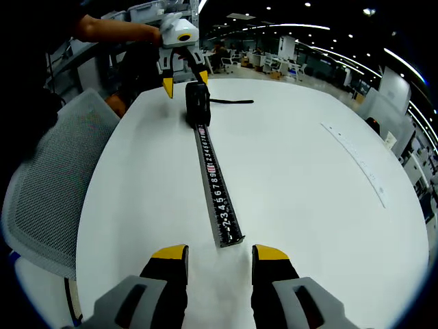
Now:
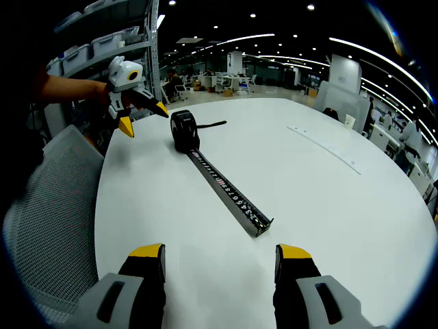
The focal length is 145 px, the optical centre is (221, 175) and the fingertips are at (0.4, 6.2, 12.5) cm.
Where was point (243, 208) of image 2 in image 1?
[220, 209]
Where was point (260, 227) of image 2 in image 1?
[229, 238]
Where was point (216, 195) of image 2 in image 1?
[202, 183]
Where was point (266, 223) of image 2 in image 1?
[237, 237]
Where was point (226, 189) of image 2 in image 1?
[213, 179]
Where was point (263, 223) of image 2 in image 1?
[234, 236]
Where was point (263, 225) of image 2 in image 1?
[233, 237]
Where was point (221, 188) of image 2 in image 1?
[207, 176]
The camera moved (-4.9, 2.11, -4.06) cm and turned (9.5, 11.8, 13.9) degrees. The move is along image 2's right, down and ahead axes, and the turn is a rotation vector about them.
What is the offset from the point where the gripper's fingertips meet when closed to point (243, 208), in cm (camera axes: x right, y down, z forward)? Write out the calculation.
Match in image 1: (220, 209)
Lens distortion: small
Without the rotation = (220, 209) rotated by (-9.5, -11.8, -13.9) degrees = (201, 239)
Shift in x = 201 - 243 = -42 px
Pixels from centre = 201 - 221 = -20 px
Depth = (focal length * move right - pixels from centre * move ahead) / shift = (145 * (-4.9) - (-20) * (-4.06)) / (-42) = (-710.5 - 81.2) / (-42) = -791.7 / (-42) = 18.9 cm
Right of the camera = (x - centre x) * depth / focal length = (243 - 221) * 18.9 / 145 = 2.9 cm
Down from the camera = (y - centre y) * depth / focal length = (208 - 175) * 18.9 / 145 = 4.3 cm
Offset = (right, down, depth) - fingertips = (2.9, 4.3, 18.9) - (0.4, 6.2, 12.5) = (2.5, -1.9, 6.4) cm
Between the fingers? no
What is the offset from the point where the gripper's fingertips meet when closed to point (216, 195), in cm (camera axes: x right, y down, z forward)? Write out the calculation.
Match in image 1: (202, 183)
Lens distortion: small
Without the rotation = (202, 183) rotated by (-9.5, -11.8, -13.9) degrees = (175, 217)
Shift in x = 175 - 216 = -41 px
Pixels from centre = 175 - 221 = -46 px
Depth = (focal length * move right - pixels from centre * move ahead) / shift = (145 * (-4.9) - (-46) * (-4.06)) / (-41) = (-710.5 - 186.76) / (-41) = -897.26 / (-41) = 21.9 cm
Right of the camera = (x - centre x) * depth / focal length = (216 - 221) * 21.9 / 145 = -0.8 cm
Down from the camera = (y - centre y) * depth / focal length = (195 - 175) * 21.9 / 145 = 3.0 cm
Offset = (right, down, depth) - fingertips = (-0.8, 3.0, 21.9) - (0.4, 6.2, 12.5) = (-1.2, -3.2, 9.4) cm
Between the fingers? no
